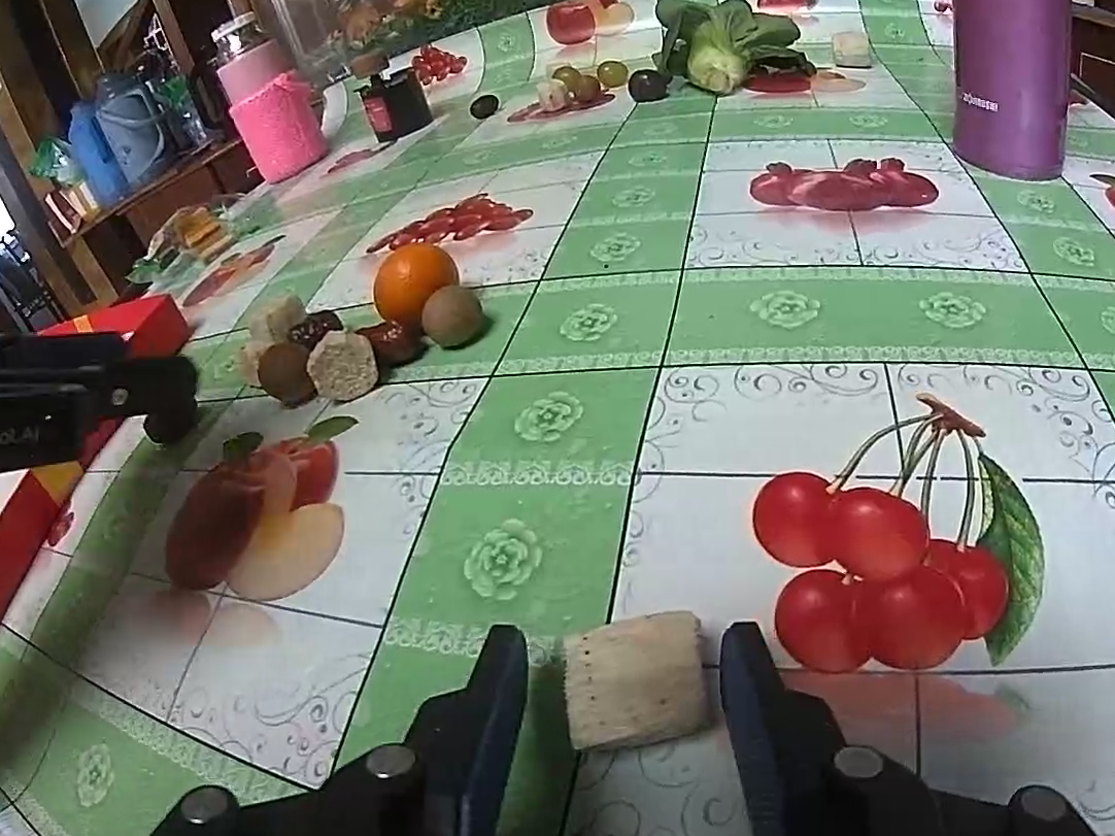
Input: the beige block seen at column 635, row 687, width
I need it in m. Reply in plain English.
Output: The beige block seen at column 635, row 687 measures 0.025 metres across.
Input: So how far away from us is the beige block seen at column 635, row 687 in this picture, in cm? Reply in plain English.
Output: Along the camera's viewing axis, the beige block seen at column 635, row 687 is 11.0 centimetres out.
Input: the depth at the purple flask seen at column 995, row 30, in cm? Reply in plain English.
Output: The purple flask seen at column 995, row 30 sits 19.5 centimetres from the camera.
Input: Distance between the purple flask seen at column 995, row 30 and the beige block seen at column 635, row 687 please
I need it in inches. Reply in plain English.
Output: A string stretched from the purple flask seen at column 995, row 30 to the beige block seen at column 635, row 687 would measure 12.1 inches.
